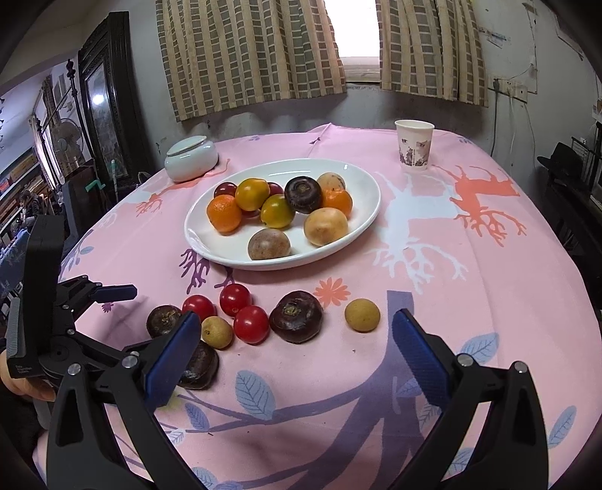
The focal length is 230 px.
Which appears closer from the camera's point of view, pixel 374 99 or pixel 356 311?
pixel 356 311

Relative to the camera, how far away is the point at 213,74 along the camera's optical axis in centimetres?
84.8

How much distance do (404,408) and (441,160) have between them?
42.1cm

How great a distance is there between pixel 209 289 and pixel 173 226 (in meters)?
0.172

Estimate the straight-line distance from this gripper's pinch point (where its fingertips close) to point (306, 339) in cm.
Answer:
4.9

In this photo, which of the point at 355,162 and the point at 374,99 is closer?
the point at 355,162

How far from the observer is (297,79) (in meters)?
0.772

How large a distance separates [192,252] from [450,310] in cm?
28.3

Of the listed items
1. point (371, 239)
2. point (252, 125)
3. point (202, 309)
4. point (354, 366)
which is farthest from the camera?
point (252, 125)

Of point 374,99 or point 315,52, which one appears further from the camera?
point 374,99

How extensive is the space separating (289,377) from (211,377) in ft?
0.196

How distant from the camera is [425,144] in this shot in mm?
316

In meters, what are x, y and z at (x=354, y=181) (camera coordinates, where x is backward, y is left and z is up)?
(-0.313, -0.080, 0.092)

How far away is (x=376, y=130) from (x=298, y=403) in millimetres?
608

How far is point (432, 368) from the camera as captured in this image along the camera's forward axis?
0.219 feet

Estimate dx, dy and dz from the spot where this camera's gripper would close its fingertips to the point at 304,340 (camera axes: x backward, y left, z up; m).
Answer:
(-0.035, -0.004, -0.034)

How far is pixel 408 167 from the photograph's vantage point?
35.4 centimetres

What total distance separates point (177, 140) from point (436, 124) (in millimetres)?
1430

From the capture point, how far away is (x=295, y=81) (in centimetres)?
77.2

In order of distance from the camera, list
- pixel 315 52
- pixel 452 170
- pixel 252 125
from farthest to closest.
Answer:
1. pixel 252 125
2. pixel 315 52
3. pixel 452 170

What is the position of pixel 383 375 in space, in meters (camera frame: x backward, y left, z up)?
(-0.137, -0.060, -0.091)

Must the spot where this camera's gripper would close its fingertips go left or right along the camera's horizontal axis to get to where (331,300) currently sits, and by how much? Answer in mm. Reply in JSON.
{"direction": "right", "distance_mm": 28}

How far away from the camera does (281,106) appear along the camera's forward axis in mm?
950

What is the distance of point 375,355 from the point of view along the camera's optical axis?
150 millimetres

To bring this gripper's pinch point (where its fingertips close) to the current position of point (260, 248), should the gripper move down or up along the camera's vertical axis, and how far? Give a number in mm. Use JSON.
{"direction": "up", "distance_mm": 34}

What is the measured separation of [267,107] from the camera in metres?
0.967

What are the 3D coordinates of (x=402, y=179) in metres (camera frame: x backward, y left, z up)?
(-0.328, -0.165, 0.104)
